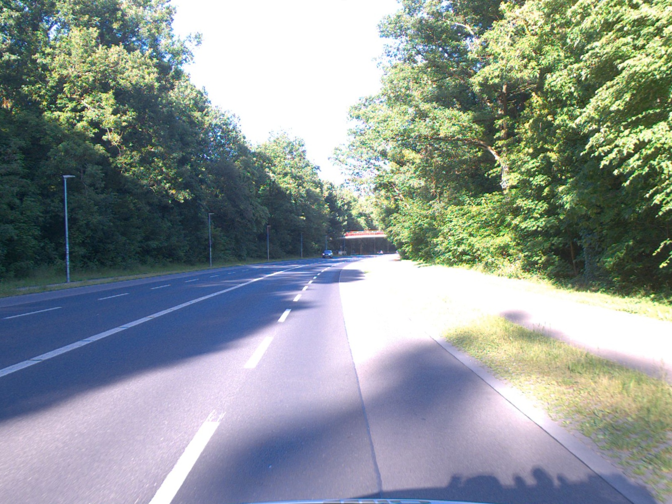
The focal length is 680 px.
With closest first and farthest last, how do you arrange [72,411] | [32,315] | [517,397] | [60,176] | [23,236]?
[72,411], [517,397], [32,315], [23,236], [60,176]

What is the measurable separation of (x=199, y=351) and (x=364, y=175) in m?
69.9

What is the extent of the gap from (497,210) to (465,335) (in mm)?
25045

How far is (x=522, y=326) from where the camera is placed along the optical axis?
42.0 feet

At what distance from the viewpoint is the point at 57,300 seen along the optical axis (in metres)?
21.0

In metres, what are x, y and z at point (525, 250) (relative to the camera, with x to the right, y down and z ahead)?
(9.63, -0.09, 34.32)

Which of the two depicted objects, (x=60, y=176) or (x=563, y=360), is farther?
(x=60, y=176)

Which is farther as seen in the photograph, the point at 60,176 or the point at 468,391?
the point at 60,176

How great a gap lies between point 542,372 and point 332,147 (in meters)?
72.3

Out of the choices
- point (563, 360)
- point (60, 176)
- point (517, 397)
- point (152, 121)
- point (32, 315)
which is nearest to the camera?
point (517, 397)

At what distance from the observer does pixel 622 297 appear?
18.8 metres

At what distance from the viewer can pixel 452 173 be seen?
162ft

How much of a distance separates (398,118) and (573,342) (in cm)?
2845

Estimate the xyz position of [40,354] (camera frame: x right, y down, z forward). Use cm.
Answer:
(-433, 143, 996)

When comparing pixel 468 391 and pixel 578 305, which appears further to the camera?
pixel 578 305

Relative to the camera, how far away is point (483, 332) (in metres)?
12.7

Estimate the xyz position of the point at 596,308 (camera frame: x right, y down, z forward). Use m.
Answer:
(6.63, 1.38, 17.21)

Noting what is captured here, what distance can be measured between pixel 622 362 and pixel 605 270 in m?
14.3

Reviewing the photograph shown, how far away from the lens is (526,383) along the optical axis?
26.4ft

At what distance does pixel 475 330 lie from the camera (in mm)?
13099

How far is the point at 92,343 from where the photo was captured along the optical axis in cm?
1122

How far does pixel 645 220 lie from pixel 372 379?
17.5 metres

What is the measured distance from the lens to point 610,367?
8.61 meters
